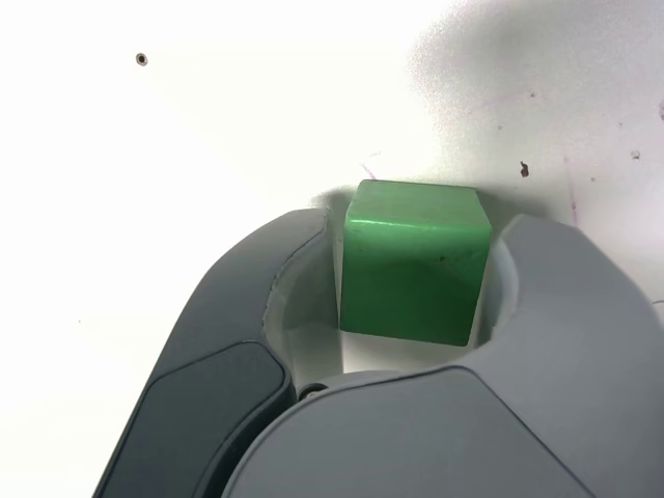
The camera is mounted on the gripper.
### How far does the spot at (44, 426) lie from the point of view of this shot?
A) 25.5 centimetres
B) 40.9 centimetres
A)

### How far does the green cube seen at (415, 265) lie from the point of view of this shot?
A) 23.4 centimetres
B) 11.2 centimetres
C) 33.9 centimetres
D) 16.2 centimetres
B)

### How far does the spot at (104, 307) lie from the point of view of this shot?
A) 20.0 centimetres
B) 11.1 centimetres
A)

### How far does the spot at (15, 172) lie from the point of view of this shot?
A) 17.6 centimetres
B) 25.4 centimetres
A)

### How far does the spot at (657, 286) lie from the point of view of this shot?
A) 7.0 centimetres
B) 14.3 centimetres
B)

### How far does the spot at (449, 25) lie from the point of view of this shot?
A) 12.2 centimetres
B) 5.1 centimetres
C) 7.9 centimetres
A)

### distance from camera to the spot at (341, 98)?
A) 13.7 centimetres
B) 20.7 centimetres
A)

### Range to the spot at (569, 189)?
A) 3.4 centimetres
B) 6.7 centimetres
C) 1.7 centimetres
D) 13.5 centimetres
D)

